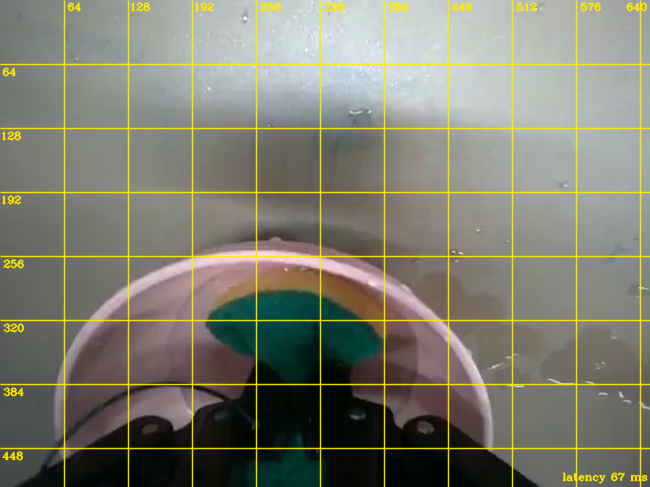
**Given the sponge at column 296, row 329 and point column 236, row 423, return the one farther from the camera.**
sponge at column 296, row 329

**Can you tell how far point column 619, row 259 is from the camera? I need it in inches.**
6.2

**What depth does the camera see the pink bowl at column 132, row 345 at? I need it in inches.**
5.7

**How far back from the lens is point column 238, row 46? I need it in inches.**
5.3

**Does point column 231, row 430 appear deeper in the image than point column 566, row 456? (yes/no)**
no

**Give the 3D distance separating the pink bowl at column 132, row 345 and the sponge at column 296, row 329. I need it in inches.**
2.5

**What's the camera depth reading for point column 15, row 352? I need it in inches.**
7.0

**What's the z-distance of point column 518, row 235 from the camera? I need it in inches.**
6.1

